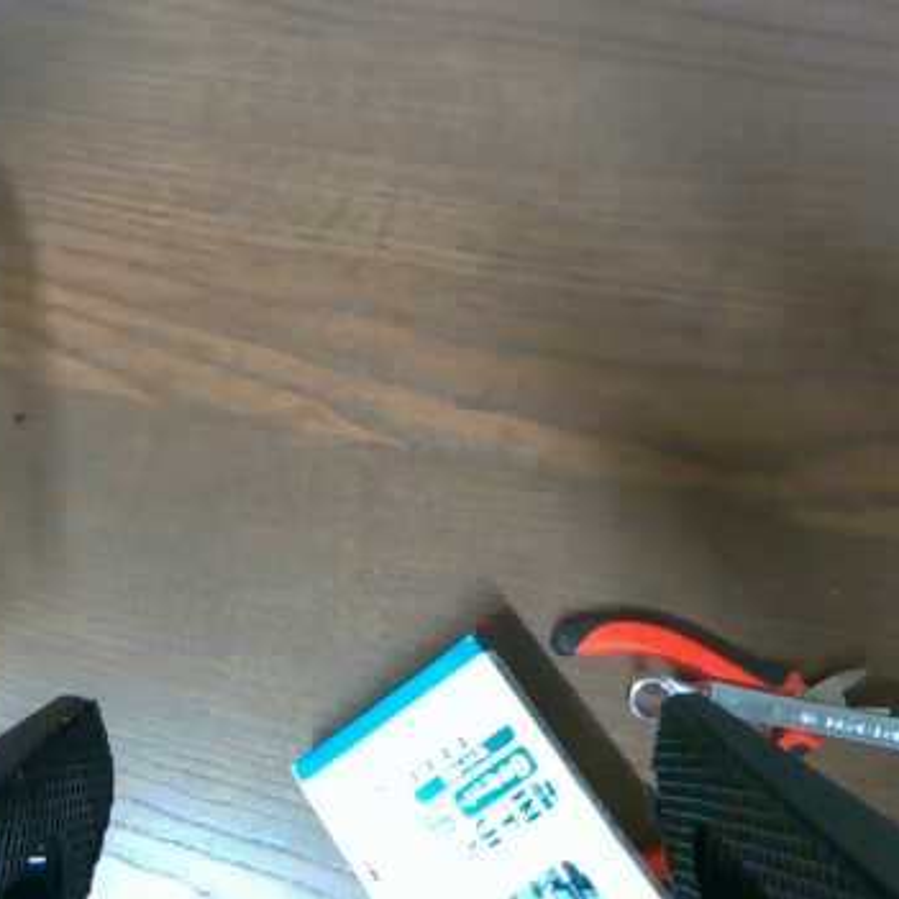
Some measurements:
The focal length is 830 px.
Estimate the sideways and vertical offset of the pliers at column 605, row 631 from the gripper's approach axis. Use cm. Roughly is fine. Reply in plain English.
The in-plane displacement from the gripper axis to the pliers at column 605, row 631 amounts to 8 cm right and 10 cm down.
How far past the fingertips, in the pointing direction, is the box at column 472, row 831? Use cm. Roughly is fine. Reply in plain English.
Looking down the gripper's axis, the fingertips are behind the box at column 472, row 831 by 11 cm.
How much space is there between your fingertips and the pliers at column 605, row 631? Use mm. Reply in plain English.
Distance from the claw tips to the pliers at column 605, row 631 is estimated at 212 mm.
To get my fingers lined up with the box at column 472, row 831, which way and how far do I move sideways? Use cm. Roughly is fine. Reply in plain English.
To be in line with the box at column 472, row 831, the fingertips should slide 3 cm right.
